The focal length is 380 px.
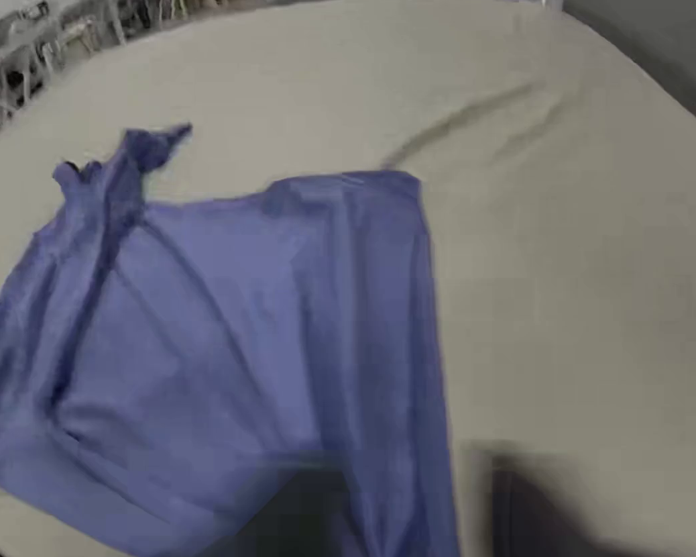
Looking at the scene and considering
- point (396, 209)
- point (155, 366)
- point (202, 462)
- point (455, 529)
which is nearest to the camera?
point (455, 529)

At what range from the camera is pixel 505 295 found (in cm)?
28.4

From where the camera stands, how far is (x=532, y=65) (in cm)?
56.7

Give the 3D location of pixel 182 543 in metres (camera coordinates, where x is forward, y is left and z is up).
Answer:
(0.206, 0.120, -0.177)

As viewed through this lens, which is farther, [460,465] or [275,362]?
[275,362]

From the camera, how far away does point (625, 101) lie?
1.541 ft

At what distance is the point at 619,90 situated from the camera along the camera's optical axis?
19.55 inches

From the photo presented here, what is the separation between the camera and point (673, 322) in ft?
0.780

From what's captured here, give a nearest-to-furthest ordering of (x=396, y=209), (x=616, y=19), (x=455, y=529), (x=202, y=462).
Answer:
(x=455, y=529) → (x=202, y=462) → (x=396, y=209) → (x=616, y=19)

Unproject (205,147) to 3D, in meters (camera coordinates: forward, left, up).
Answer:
(0.493, 0.202, 0.180)

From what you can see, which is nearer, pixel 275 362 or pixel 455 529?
pixel 455 529

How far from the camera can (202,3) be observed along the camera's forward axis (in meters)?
3.747

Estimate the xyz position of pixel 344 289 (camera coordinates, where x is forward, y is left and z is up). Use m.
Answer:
(0.292, 0.002, -0.008)

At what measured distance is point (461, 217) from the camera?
0.342 m

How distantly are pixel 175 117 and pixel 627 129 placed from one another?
0.720 metres

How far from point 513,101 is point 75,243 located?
0.594 metres

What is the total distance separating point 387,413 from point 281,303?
0.393 ft

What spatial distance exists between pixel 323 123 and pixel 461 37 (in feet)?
1.473

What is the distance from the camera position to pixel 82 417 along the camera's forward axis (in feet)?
0.839

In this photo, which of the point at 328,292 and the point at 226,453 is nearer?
the point at 226,453

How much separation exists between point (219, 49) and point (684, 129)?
1.011 metres

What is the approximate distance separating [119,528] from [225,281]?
0.221 metres

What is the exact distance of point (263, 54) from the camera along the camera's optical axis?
72.9cm
